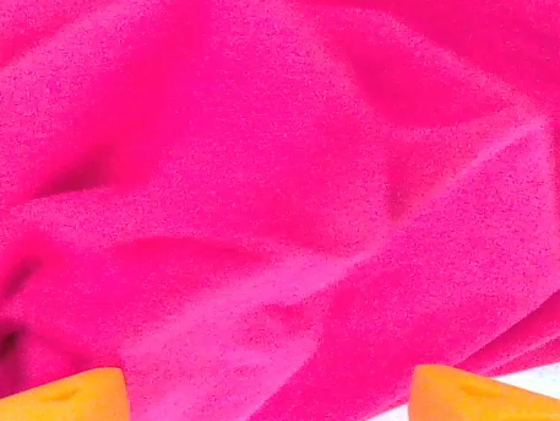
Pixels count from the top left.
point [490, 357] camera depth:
17 centimetres
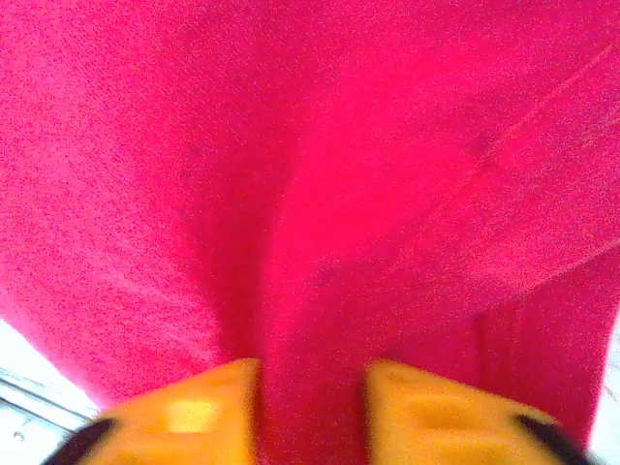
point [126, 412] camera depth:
7 centimetres
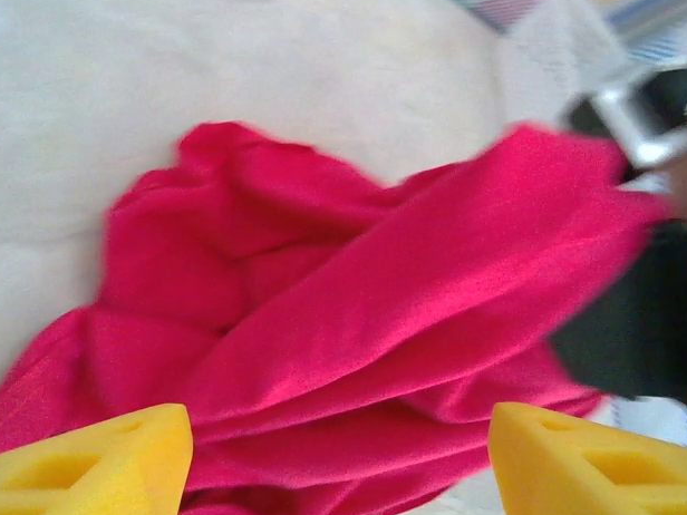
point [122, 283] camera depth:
22 centimetres
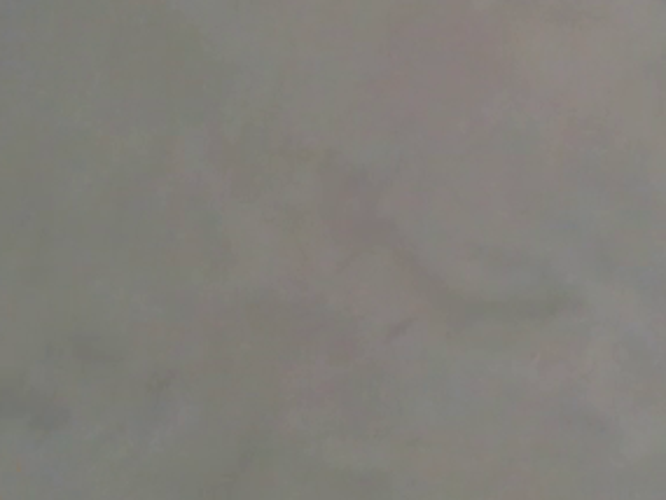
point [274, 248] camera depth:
36 centimetres
